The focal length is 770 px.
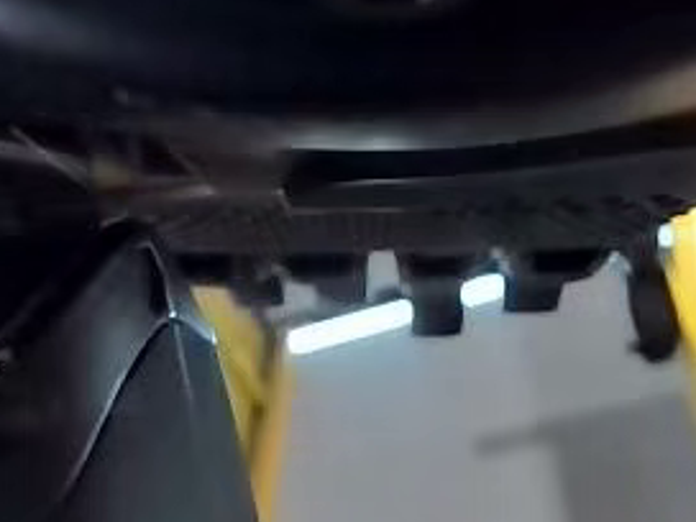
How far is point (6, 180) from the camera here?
0.222ft

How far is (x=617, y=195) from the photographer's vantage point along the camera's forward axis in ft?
0.251

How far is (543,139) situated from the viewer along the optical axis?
69 millimetres

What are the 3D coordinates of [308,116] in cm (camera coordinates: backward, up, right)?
(-6.4, 1.1, -0.3)

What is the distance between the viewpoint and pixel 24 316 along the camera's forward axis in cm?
5.9

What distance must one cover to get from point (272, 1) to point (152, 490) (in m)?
0.041

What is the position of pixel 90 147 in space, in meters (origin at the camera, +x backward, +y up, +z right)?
(-0.067, 0.010, -0.022)

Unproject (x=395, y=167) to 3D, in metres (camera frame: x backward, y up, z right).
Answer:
(-0.071, 0.008, 0.004)

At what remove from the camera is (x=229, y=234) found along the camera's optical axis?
82 millimetres

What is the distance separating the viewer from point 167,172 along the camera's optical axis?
6.9 centimetres

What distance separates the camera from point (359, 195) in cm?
7.5

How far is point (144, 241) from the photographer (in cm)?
7.4

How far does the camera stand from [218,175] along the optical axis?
0.071 m
